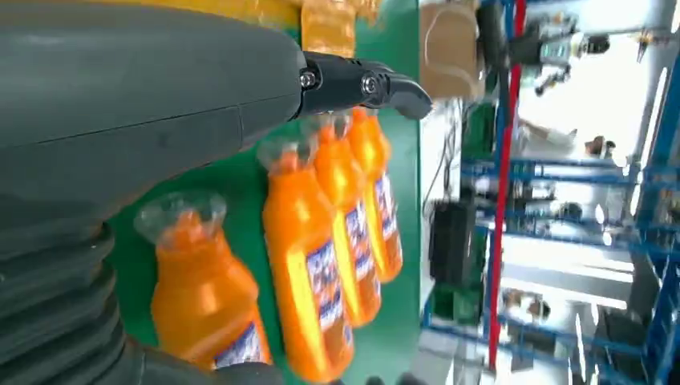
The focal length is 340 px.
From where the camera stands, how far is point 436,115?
928mm

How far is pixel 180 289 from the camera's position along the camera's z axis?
9.87 inches

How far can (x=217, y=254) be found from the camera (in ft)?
0.869

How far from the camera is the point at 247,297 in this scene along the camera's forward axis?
28.1cm

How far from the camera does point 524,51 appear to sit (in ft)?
4.408

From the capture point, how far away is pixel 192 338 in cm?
25.0
